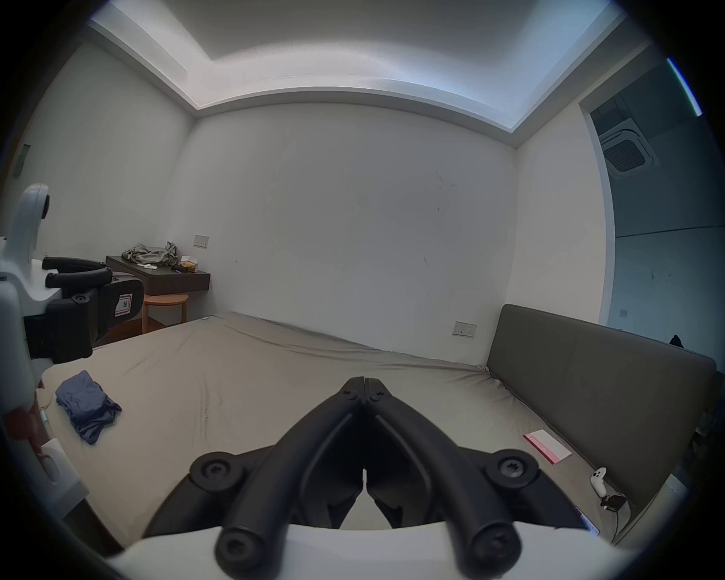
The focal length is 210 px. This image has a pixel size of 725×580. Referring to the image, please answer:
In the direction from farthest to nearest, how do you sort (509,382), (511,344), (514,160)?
(514,160)
(511,344)
(509,382)

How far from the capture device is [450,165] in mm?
1332

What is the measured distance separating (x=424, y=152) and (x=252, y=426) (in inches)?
71.74

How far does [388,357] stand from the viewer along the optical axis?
128.9cm

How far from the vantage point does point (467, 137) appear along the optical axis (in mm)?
1303

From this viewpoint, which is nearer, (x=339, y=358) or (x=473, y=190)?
(x=339, y=358)

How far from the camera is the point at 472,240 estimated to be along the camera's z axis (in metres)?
1.362

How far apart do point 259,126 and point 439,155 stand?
1535 mm

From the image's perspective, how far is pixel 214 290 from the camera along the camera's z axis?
4.883 feet

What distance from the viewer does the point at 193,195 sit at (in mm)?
1445

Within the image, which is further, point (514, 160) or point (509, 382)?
point (514, 160)

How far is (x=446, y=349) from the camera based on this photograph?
141.9cm

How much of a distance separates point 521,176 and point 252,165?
7.114ft

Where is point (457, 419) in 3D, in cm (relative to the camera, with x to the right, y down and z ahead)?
(38.3, 52.0, 71.3)

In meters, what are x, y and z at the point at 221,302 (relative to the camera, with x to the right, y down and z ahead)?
(-1.134, 0.094, 1.490)

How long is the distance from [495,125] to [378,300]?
5.555ft

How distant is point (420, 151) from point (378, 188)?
0.453m

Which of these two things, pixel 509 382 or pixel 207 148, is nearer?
pixel 509 382

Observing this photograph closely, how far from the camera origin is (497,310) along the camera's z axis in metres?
1.375

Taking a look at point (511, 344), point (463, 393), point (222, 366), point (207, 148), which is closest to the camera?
point (222, 366)

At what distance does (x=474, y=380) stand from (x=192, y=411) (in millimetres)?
1385

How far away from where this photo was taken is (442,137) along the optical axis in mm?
1317

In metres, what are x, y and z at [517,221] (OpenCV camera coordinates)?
(1.192, -0.528, 1.320)
